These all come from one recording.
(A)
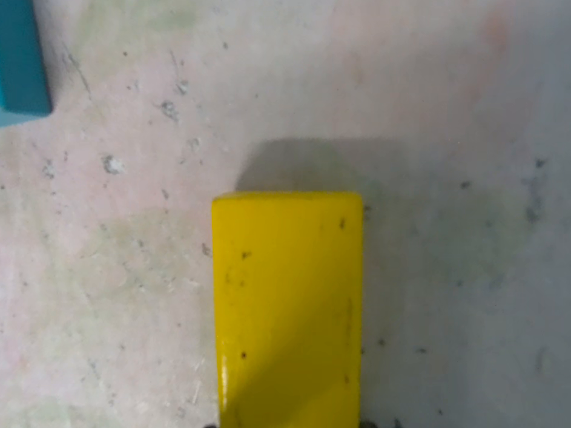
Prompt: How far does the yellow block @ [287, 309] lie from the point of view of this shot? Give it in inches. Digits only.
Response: 3.1

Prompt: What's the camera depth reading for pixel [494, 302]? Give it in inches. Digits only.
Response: 3.6

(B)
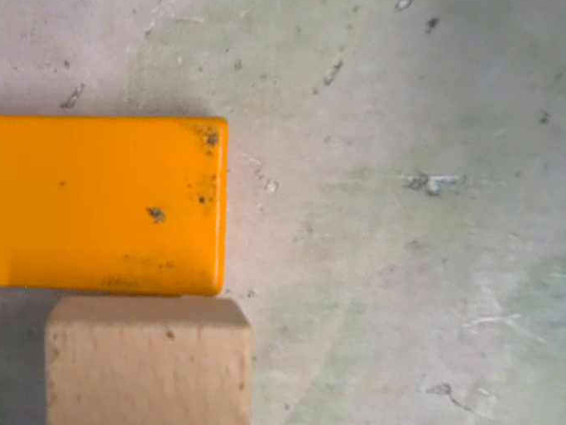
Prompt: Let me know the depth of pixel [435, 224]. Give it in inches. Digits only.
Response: 4.4

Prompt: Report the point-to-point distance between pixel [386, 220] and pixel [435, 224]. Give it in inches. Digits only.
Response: 0.3

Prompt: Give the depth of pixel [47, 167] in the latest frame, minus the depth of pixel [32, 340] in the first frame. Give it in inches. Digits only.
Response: -1.1

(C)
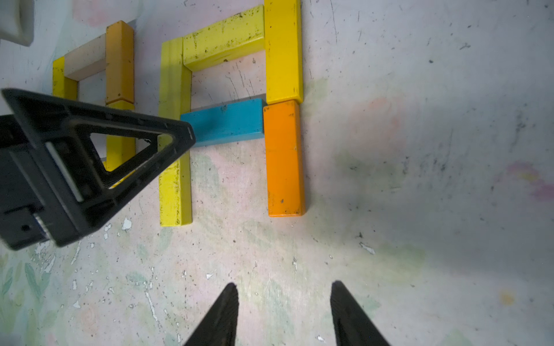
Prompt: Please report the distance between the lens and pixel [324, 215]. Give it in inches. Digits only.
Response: 6.3

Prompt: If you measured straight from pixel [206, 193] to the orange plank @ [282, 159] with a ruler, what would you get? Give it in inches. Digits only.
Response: 3.7

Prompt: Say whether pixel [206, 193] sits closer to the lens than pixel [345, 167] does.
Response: nope

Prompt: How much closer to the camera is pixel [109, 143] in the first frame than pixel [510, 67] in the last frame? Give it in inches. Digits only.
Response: 1.0

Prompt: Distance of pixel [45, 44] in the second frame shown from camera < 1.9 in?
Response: nope

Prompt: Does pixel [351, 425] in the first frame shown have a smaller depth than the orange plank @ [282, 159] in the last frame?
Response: yep

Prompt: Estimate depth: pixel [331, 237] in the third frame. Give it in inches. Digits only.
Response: 6.2

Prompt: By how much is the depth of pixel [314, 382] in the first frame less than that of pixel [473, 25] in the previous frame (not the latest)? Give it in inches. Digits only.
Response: 1.1

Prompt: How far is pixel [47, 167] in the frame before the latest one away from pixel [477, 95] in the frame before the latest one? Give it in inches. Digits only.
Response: 3.0

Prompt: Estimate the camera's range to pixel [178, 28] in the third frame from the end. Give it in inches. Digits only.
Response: 3.7

